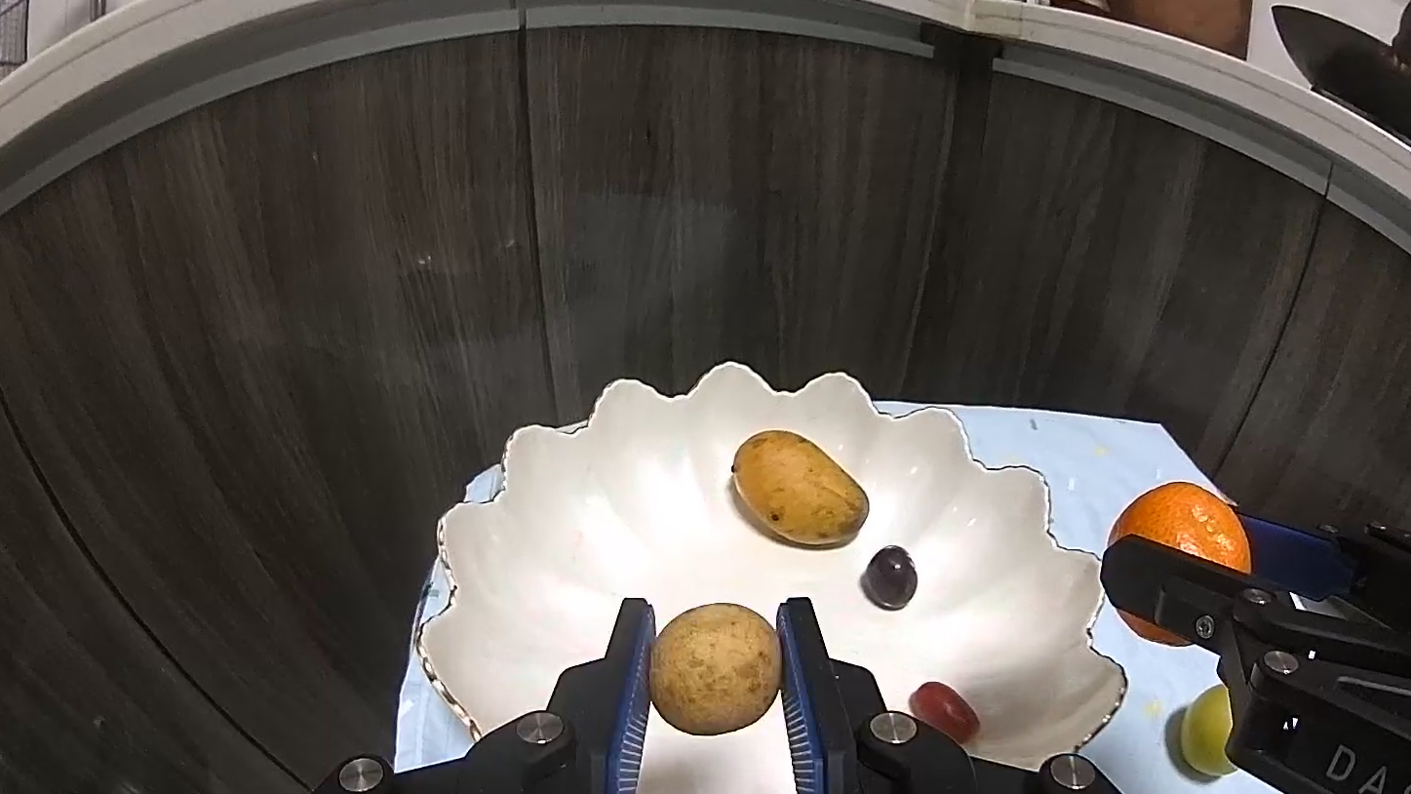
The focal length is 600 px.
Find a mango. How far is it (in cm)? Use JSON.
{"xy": [801, 489], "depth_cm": 29.8}
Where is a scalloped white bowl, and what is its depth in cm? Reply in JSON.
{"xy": [547, 562], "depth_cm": 26.9}
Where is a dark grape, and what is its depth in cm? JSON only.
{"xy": [890, 576], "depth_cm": 27.6}
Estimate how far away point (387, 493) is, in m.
0.393
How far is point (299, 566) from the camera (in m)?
0.372
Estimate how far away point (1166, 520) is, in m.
0.118
